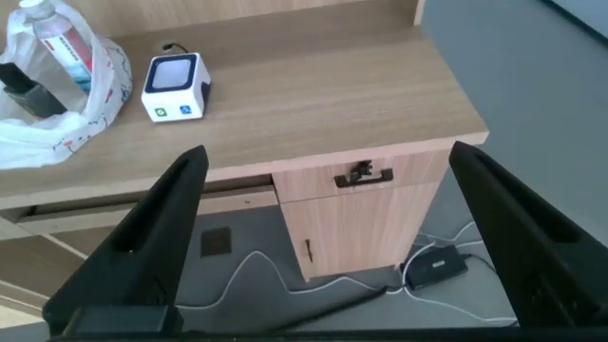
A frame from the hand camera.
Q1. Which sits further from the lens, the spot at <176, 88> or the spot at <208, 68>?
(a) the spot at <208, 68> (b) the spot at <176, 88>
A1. a

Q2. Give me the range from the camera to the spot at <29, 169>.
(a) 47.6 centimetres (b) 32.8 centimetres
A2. a

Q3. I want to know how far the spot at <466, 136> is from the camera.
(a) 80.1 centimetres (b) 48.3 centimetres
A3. b

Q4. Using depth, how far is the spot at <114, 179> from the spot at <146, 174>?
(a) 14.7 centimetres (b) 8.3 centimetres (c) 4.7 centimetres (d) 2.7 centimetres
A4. c

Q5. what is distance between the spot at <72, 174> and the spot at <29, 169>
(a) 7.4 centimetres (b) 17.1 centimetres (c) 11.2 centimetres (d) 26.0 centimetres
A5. a

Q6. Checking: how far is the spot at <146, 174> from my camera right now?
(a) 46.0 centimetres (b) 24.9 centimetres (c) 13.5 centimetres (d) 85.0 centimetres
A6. a

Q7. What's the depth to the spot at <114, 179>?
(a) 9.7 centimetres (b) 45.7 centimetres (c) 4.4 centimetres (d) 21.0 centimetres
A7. b

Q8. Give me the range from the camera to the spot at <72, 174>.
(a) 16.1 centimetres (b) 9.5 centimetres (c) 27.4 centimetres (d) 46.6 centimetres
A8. d

